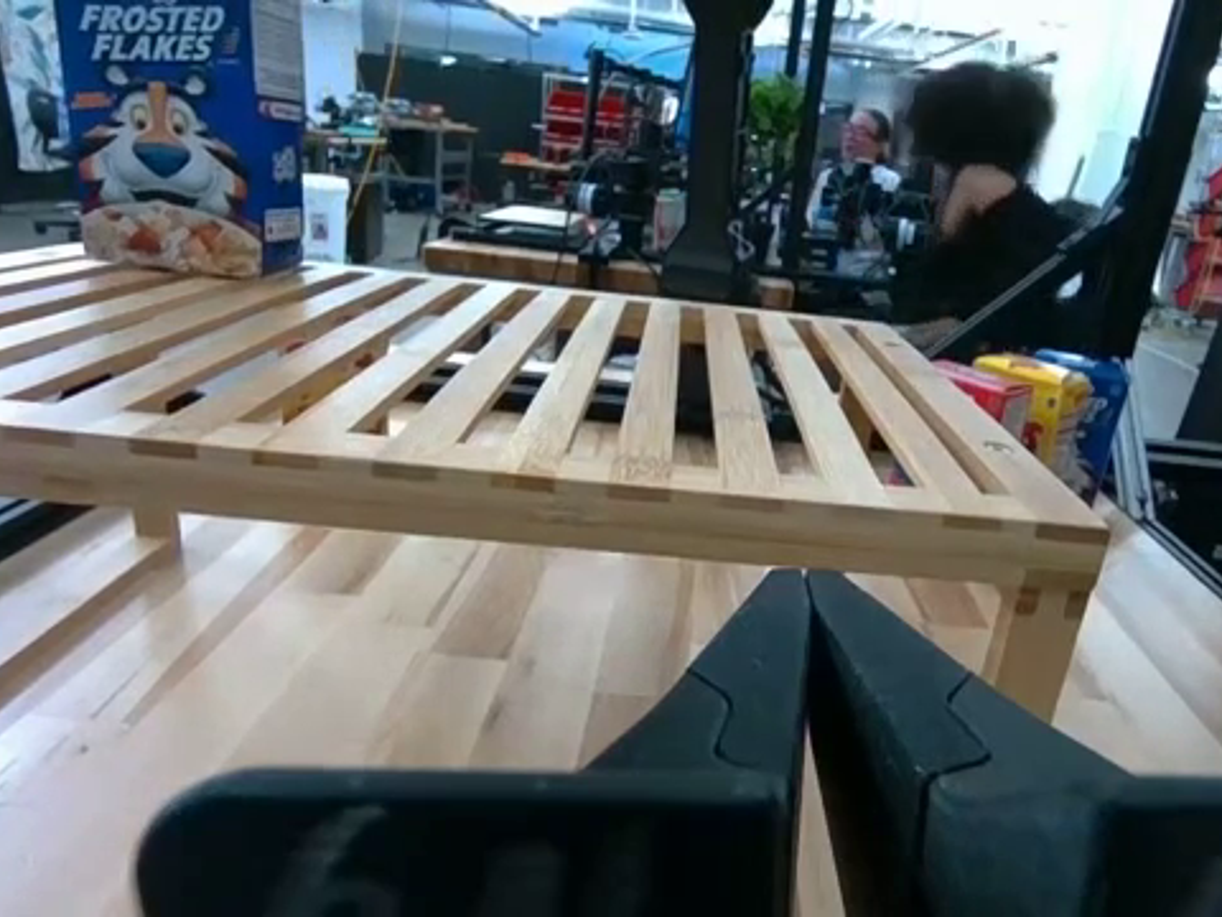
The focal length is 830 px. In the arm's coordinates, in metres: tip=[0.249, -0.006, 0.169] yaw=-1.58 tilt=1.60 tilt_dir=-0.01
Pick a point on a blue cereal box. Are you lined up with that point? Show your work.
Blue cereal box: at (179, 64)
Spot straight below the gripper: below the image
Error right in the image ~ -0.239 m
Error up in the image ~ 0.258 m
Image right, in the arm's axes = (cos(yaw), sin(yaw)) = (cos(-1.58), sin(-1.58)) = (-0.009, -1.000)
Image up, in the arm's axes = (-sin(yaw), cos(yaw)) = (1.000, -0.009)
Move = error right * image right + error up * image up = -0.239 * (-0.009, -1.000) + 0.258 * (1.000, -0.009) = (0.260, 0.237) m
Target = tip + move = (0.249, -0.006) + (0.260, 0.237) = (0.509, 0.231) m
Distance to move = sqrt(0.260**2 + 0.237**2) = 0.352 m
Lined up (within 0.02 m)? 0.352 >= 0.02, so no
